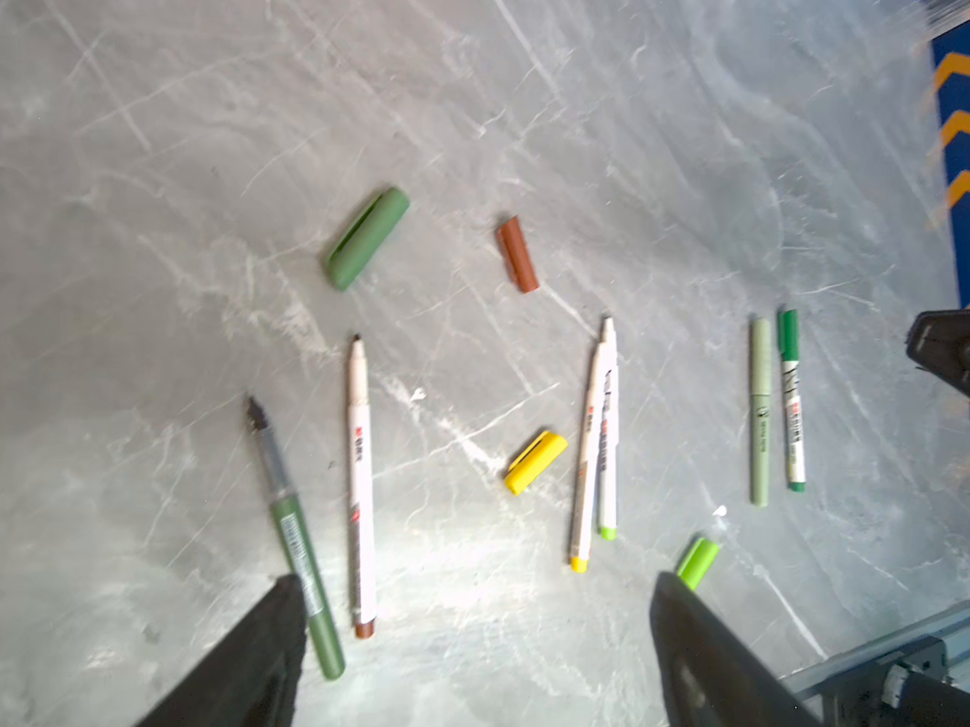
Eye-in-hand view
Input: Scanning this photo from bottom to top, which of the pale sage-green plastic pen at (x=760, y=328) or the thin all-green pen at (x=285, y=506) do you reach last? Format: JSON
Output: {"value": "the pale sage-green plastic pen"}
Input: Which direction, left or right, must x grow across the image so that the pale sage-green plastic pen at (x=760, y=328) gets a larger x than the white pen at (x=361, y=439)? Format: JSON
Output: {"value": "right"}
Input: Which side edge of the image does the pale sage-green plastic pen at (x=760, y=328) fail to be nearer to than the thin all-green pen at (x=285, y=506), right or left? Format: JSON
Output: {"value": "left"}
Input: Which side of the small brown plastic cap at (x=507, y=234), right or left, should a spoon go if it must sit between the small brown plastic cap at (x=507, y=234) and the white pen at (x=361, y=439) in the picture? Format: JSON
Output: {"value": "left"}
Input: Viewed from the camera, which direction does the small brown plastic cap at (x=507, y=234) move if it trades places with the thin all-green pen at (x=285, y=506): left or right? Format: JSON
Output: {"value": "left"}
